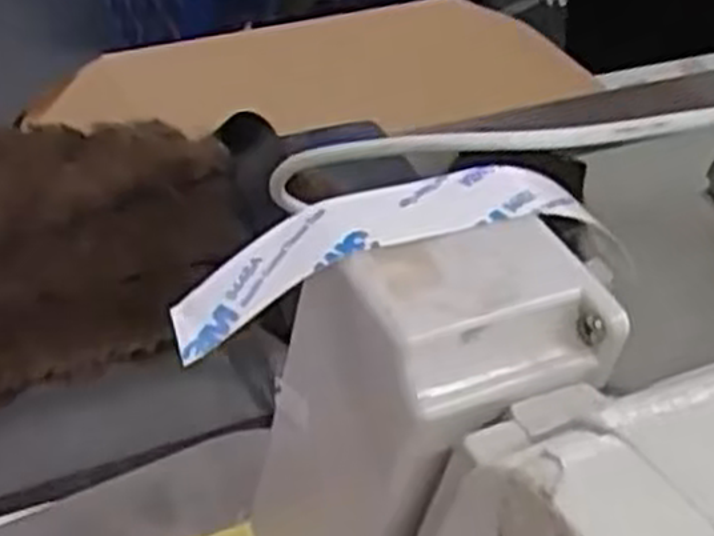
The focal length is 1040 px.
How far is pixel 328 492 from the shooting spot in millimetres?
237

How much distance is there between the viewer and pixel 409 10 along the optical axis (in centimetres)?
81.6

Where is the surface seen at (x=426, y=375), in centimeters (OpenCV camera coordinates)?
(1.1, 1.8, 18.7)

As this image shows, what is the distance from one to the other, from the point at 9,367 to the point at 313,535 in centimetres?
24.5

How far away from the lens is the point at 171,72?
746mm

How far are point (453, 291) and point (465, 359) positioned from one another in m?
0.014

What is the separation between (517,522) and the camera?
0.165m

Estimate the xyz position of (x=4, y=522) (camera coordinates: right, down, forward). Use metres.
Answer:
(-0.141, 0.101, 0.414)

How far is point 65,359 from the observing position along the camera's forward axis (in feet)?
1.516

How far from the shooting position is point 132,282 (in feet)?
1.621

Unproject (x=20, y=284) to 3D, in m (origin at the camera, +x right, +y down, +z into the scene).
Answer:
(-0.154, 0.008, 0.464)

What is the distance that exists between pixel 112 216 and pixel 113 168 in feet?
0.088

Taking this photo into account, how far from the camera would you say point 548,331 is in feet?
0.652

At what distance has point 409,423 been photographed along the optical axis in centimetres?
18.9

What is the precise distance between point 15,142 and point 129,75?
24.4 cm

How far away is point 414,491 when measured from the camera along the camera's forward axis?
0.663 ft
